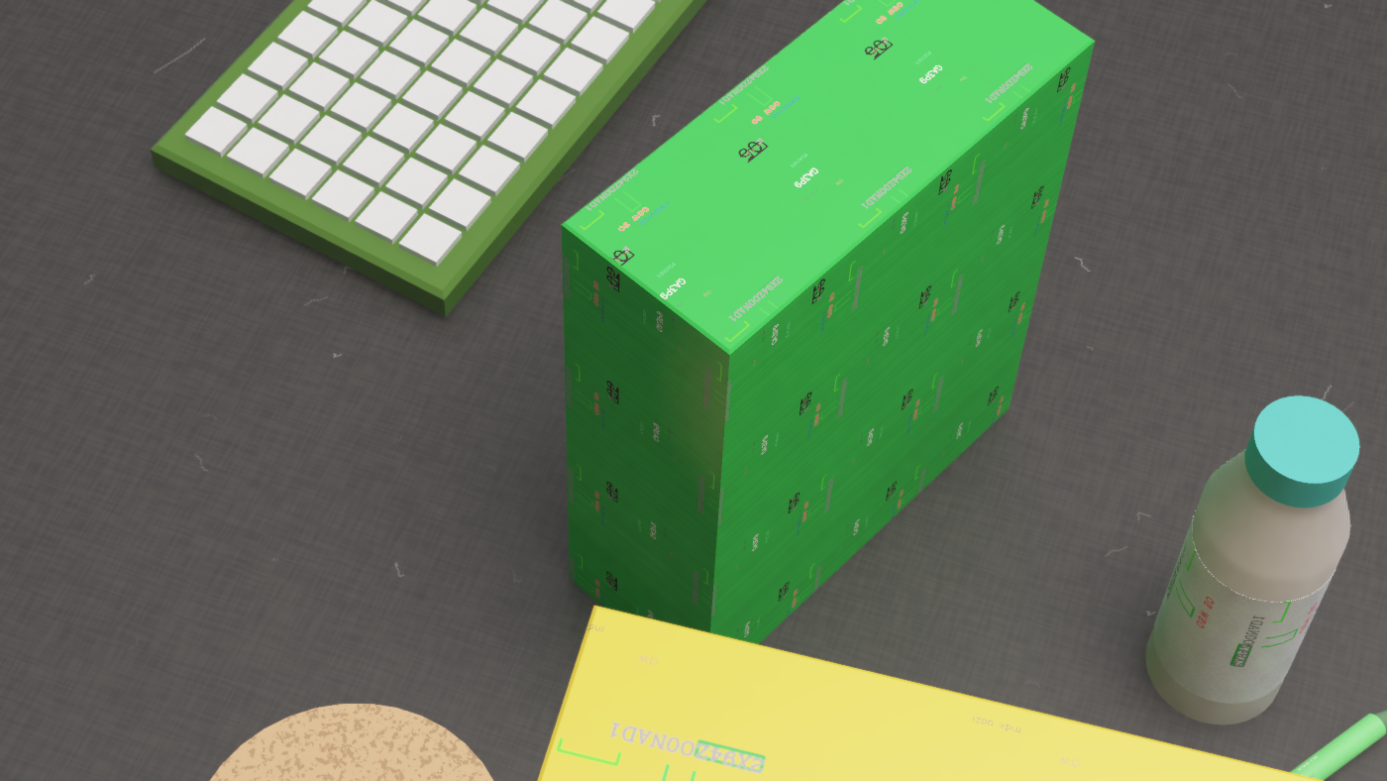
Operator: What's the camera's distance to the bottle located at (1255, 564)? Report lengths in cm. Roughly is fine. Don't use digits.
Robot: seventy-three centimetres
Operator: So how far is the box located at (808, 304) from the spot at (1243, 304)? Report lengths in cm. Roughly is fine. Don't use digits.
Robot: twenty-nine centimetres
Operator: Depth estimate for the spot at (249, 650), please. Report lengths in cm. Roughly is fine. Don't use digits.
Robot: eighty-two centimetres
Operator: Is it more than 100 centimetres from the camera to the spot at (773, 557)?
Robot: no
Operator: What's the range from the camera to the spot at (239, 133)? Report lengths in cm. Roughly is fine. Don't use digits.
Robot: ninety-two centimetres
Operator: I'd like the distance from the camera to the box located at (808, 304). Report lengths in cm. Roughly is fine. Don't use digits.
Robot: sixty-eight centimetres
Operator: Could you tell me how far apart the spot at (1223, 224) and the bottle located at (1255, 564) really are? Report lengths in cm. Roughly is fine. Don't use digits.
Robot: twenty-three centimetres
